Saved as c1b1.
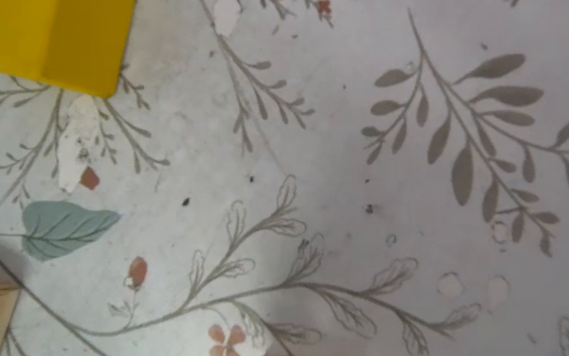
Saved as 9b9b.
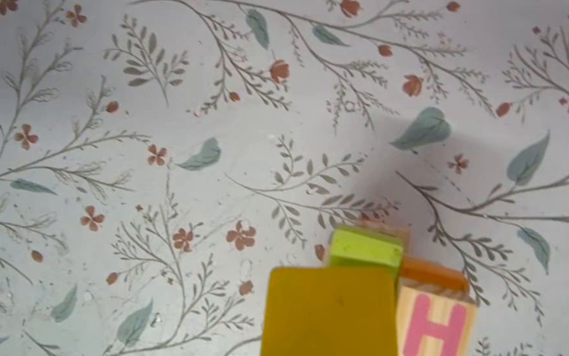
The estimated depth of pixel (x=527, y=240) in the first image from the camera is 4.3 inches.
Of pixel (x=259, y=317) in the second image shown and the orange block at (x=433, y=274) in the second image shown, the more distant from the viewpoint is pixel (x=259, y=317) in the second image shown.
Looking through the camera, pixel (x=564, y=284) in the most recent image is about 9.2 inches away.
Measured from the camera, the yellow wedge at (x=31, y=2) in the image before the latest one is 4.2 inches away.
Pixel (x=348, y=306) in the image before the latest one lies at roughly 4.7 inches from the camera.
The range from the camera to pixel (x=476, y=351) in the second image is 9.6 inches.
